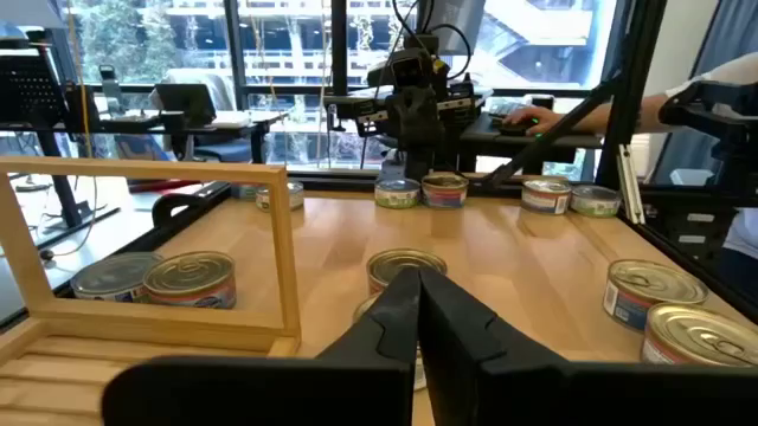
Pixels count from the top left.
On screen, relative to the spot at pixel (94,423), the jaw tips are higher.
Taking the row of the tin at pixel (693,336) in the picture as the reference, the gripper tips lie above it.
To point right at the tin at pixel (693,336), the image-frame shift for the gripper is down.
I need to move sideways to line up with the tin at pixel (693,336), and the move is 243 millimeters to the right.
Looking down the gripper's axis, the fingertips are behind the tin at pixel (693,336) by 161 millimeters.
